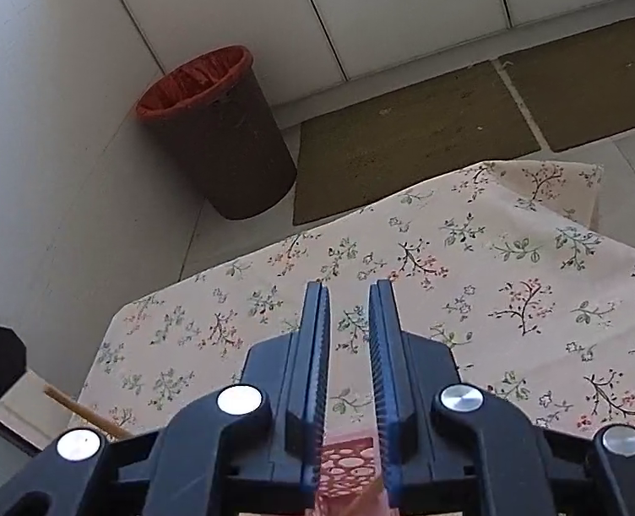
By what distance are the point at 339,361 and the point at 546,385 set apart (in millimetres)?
172

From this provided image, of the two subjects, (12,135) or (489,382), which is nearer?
(489,382)

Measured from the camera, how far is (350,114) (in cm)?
119.3

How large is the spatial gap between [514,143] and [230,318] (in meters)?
0.653

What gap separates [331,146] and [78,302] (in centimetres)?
64.9

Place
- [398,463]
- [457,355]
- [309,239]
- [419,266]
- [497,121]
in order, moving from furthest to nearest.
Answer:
[497,121]
[309,239]
[419,266]
[457,355]
[398,463]

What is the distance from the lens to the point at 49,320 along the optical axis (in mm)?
688

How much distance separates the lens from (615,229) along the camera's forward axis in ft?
2.274

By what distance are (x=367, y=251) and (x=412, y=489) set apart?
0.426m

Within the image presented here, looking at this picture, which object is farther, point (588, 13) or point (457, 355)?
point (588, 13)

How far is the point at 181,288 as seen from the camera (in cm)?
57.8

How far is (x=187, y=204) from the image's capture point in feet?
3.739

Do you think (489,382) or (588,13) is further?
(588,13)

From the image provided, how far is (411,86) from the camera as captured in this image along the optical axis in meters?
1.169

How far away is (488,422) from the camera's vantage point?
0.074 m

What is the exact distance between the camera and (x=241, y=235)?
106.4cm

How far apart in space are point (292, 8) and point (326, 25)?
3.32 inches

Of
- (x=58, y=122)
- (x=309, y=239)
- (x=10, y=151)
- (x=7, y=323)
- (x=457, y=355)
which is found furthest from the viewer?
(x=58, y=122)

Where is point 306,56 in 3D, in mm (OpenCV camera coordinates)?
(-29, -451, 1108)

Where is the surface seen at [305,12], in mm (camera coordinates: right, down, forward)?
(-31, -524, 1029)

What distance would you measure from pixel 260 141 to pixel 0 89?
0.516 metres

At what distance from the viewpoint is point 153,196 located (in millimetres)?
1024

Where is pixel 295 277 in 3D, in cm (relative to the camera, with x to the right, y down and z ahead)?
(-2.1, 1.9, 51.2)
